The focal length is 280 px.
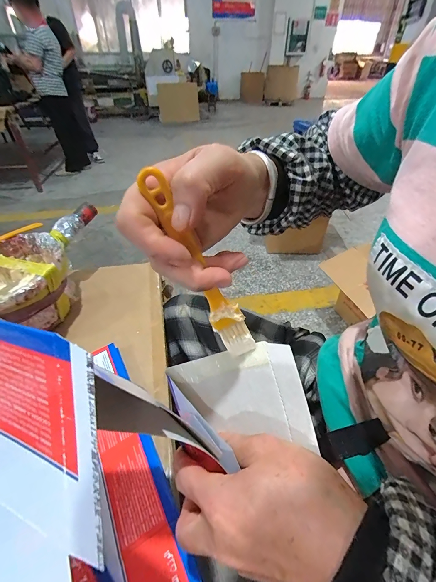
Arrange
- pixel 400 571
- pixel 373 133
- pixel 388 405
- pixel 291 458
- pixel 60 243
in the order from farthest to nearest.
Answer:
pixel 60 243 > pixel 373 133 > pixel 388 405 > pixel 291 458 > pixel 400 571

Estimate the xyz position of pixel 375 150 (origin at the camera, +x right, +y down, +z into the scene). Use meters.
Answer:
(0.141, -0.125, 0.250)

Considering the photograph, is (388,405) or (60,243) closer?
(388,405)

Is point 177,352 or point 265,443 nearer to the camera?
point 265,443

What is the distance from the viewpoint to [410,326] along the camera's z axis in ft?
0.55

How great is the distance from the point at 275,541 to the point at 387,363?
0.16 metres

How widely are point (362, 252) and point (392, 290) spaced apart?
1212mm

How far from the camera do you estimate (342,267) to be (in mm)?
1303

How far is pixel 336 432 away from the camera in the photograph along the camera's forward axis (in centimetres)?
26.0

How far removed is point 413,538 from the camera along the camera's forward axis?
124mm

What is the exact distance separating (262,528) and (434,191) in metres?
0.21

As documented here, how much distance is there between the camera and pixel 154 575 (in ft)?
0.73

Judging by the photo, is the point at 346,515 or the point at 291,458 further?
the point at 291,458

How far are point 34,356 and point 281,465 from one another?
0.14m

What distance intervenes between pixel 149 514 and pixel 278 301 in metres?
1.42

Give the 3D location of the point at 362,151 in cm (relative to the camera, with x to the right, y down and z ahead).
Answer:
(13.5, -13.0, 26.1)

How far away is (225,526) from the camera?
0.509 feet

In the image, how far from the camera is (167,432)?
182 millimetres

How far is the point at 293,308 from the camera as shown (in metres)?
1.57

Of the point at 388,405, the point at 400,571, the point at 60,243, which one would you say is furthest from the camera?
the point at 60,243

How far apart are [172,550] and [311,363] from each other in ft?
0.83

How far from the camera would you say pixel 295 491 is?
5.83 inches

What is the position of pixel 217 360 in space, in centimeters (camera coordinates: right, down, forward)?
(0.0, 5.6, 22.4)
